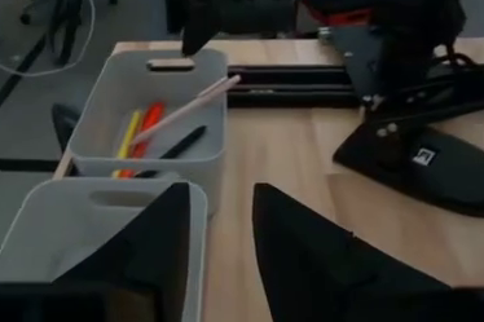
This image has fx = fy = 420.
what sideways move puts the gripper in line with the yellow pencil located at <137, 118> (cm)? -> Approximately 7.5 cm left.
Report fingertip-to-thin white stick located at <203, 98> range. [cm] -> The thin white stick located at <203, 98> is 35.3 cm away.
How deep is the yellow pencil located at <137, 118> relative to the fingertips, in the gripper's pointing direction (cm)? -> Roughly 38.8 cm.
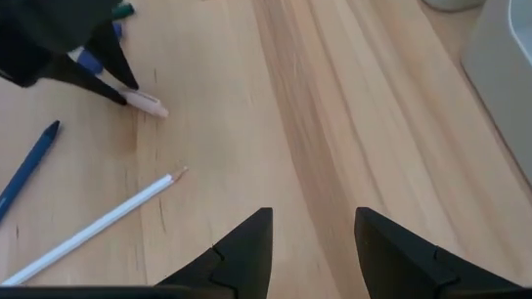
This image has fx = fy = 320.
what sideways move puts the gripper in line with the white pencil located at <159, 186> (cm)? -> Approximately 10.2 cm left.
How deep is the white pencil located at <159, 186> relative to the fingertips, in the gripper's pointing direction (cm)? -> Roughly 10.7 cm.
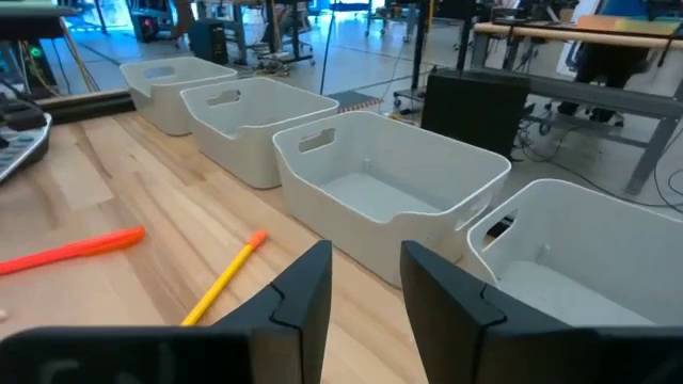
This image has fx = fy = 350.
what sideways move puts the gripper in line with the bin located at <387, 185> (cm)? -> Approximately 4.8 cm right.
How deep is the bin located at <387, 185> relative to the fingertips, in the gripper's pointing direction (cm)? -> Roughly 30.0 cm.
